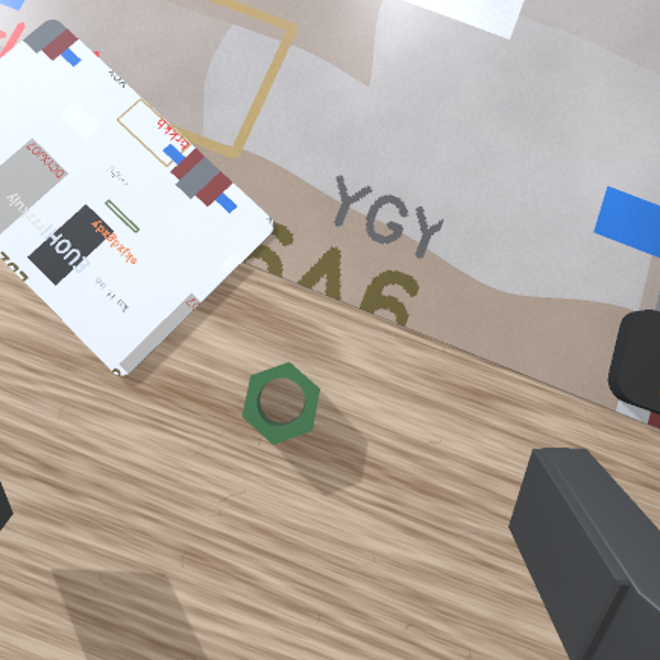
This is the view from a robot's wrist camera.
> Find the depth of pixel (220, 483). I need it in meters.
0.100 m
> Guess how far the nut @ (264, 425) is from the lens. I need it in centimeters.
9.4 cm
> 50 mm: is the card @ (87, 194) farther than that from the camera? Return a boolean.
true
